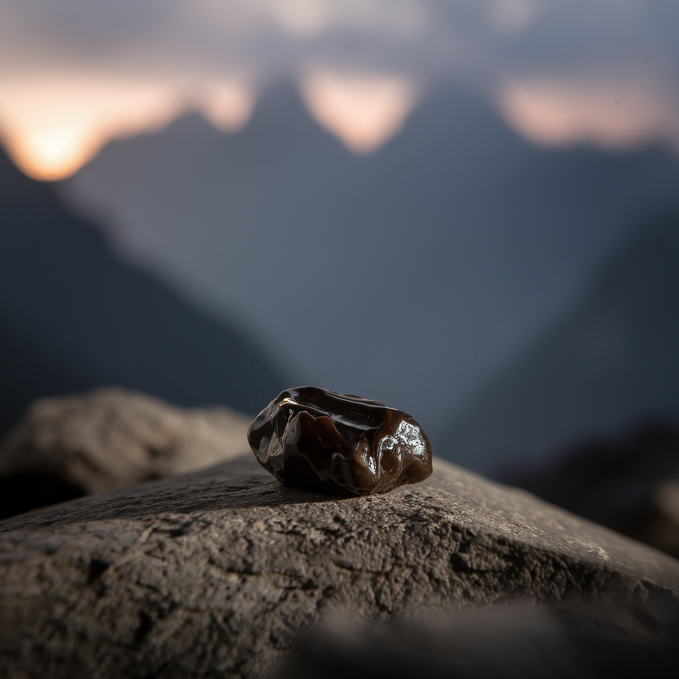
- Camera-to-dark brown resin lump at (339, 442) range?
- 14.5 centimeters
- Would a 4.4 centimeters slot accommodate the dark brown resin lump at (339, 442) widthwise?
- yes
- What is the length of the dark brown resin lump at (339, 442) at its widest or tallest, whichever is longer?
- 3.8 centimeters
